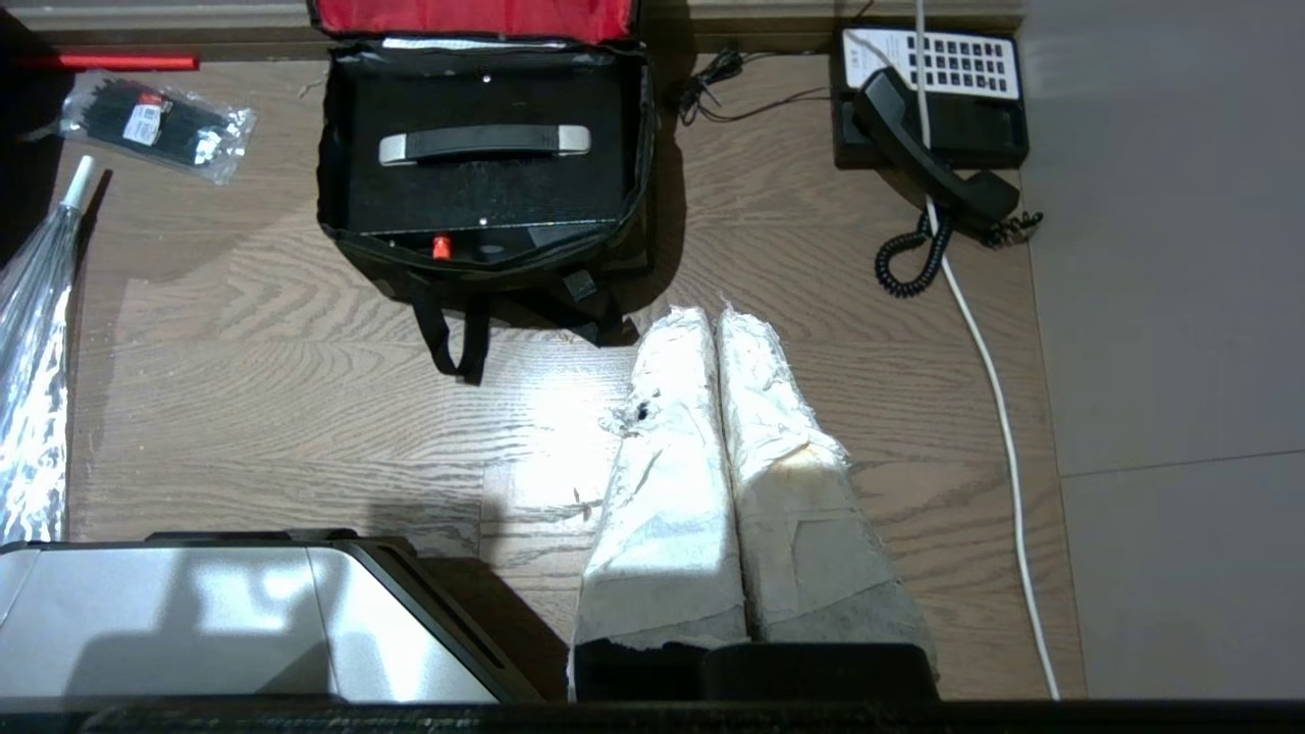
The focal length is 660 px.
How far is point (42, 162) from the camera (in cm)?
79.3
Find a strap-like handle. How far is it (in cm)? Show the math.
Location: (482, 141)
Edge pixels: (380, 148), (589, 136)
Size in pixels = √((589 - 380)² + (148 - 136)²) = 209 px
Physical size ≈ 19.9 cm
Depth = focal length · physical size / size in pixels = 660 · 19.9 / 209 = 62.8 cm
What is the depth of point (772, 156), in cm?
78.5
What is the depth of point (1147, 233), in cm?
56.2
